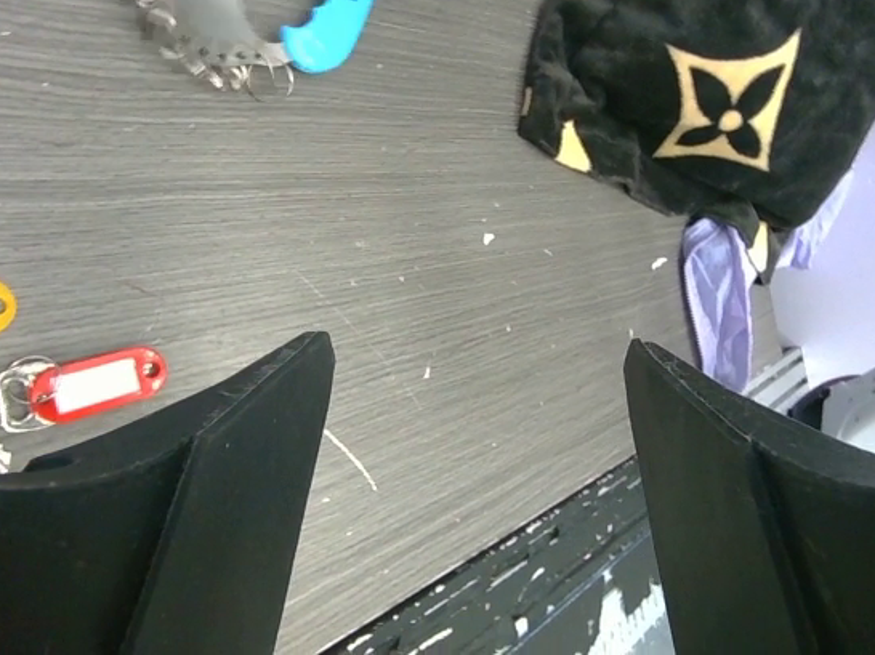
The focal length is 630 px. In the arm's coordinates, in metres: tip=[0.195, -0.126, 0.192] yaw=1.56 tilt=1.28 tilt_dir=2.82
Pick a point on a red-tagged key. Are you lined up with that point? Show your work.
Red-tagged key: pixel (71, 391)
Spot straight below the gripper: (182, 385)
Error right in the picture ~ -0.044 m
Error up in the picture ~ -0.005 m
Picture right, in the arm's axes = (cos(yaw), sin(yaw)) = (cos(1.56), sin(1.56)) = (0.011, 1.000)
Picture up, in the arm's axes = (-sin(yaw), cos(yaw)) = (-1.000, 0.011)
Move = error right * picture right + error up * picture up = -0.044 * (0.011, 1.000) + (-0.005) * (-1.000, 0.011) = (0.005, -0.044) m
New position = tip + move = (0.195, -0.126) + (0.005, -0.044) = (0.200, -0.170) m
Distance to move = sqrt(0.005**2 + (-0.044)**2) = 0.044 m
Lined up (within 0.02 m)? 0.044 >= 0.02, so no
